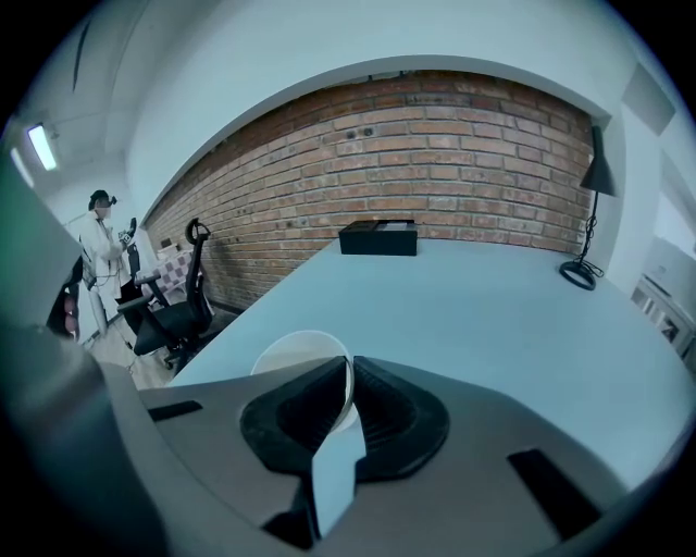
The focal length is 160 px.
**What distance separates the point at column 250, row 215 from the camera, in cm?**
88.4 centimeters.

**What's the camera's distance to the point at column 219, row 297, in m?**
1.560 meters.

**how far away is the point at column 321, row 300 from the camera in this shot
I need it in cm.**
35.2 centimeters.

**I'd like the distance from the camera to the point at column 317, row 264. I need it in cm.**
52.0 centimeters.

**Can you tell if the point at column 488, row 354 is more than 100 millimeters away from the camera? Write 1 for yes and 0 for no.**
1

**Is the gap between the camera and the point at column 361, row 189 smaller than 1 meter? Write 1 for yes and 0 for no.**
1

